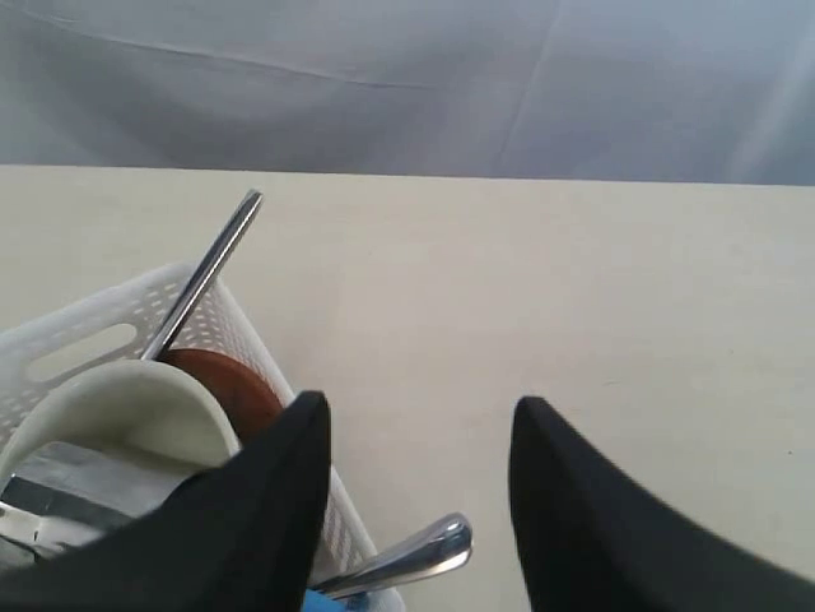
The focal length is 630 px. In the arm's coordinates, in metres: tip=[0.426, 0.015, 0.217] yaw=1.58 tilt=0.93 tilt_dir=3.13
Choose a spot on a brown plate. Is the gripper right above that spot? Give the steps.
Brown plate: at (229, 381)
Going straight down, the gripper lands at: (394, 563)
Error right in the image ≈ -0.081 m
Error up in the image ≈ 0.090 m
Image right, in the arm's axes = (cos(yaw), sin(yaw)) = (cos(1.58), sin(1.58)) = (-0.009, 1.000)
Image up, in the arm's axes = (-sin(yaw), cos(yaw)) = (-1.000, -0.009)
Move = error right × image right + error up × image up = -0.081 × (-0.009, 1.000) + 0.090 × (-1.000, -0.009) = (-0.089, -0.082) m
Target = tip + move = (0.426, 0.015) + (-0.089, -0.082) = (0.337, -0.067) m
Distance to move = √((-0.089)² + (-0.082)²) = 0.121 m
Lined up (within 0.02 m)? 0.121 ≥ 0.02, so no
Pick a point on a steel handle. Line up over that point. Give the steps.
Steel handle: at (408, 555)
Going straight down, the gripper lands at: (394, 563)
Error right in the image ≈ 0.005 m
Error up in the image ≈ 0.002 m
Image right, in the arm's axes = (cos(yaw), sin(yaw)) = (cos(1.58), sin(1.58)) = (-0.009, 1.000)
Image up, in the arm's axes = (-sin(yaw), cos(yaw)) = (-1.000, -0.009)
Move = error right × image right + error up × image up = 0.005 × (-0.009, 1.000) + 0.002 × (-1.000, -0.009) = (-0.002, 0.005) m
Target = tip + move = (0.426, 0.015) + (-0.002, 0.005) = (0.424, 0.020) m
Distance to move = √((-0.002)² + 0.005²) = 0.005 m
Lined up to begin with (within 0.02 m)? 0.005 < 0.02, so yes
